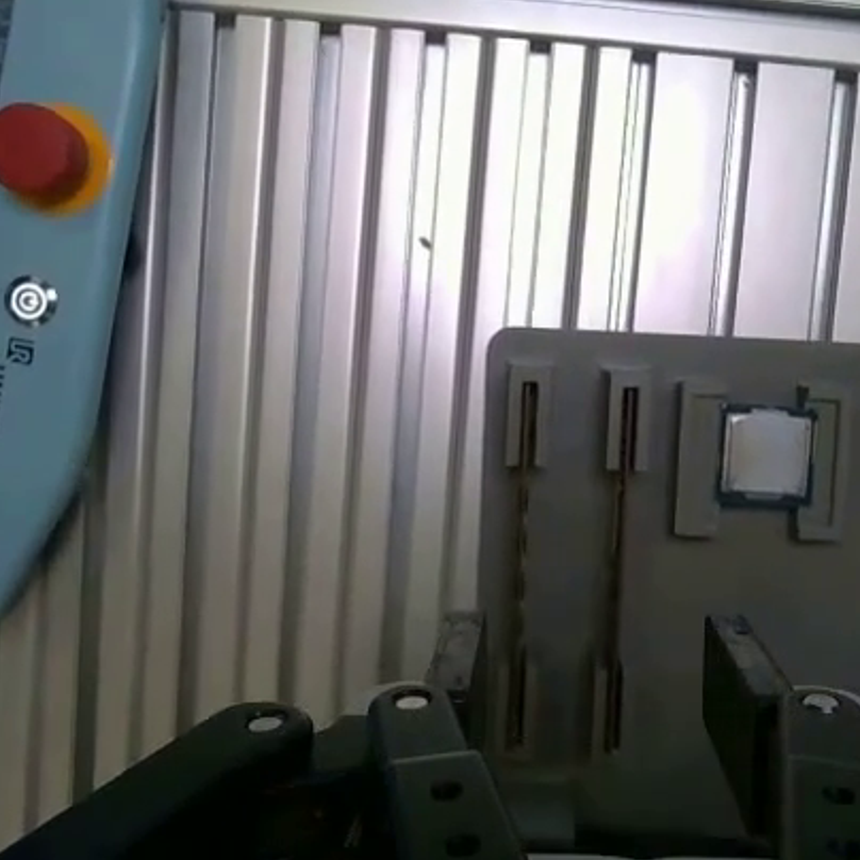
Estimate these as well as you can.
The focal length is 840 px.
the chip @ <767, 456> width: 33 millimeters
